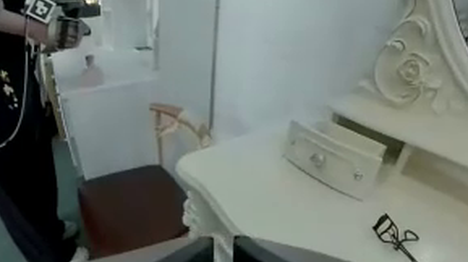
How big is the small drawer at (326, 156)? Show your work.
Real size ≈ 16.6 cm
Endpoints: (287, 140), (377, 178)
Size in the image = √((377 − 287)² + (178 − 140)²) = 98 px
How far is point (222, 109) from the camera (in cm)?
107.9
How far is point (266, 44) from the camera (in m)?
0.807
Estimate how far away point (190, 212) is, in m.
0.472
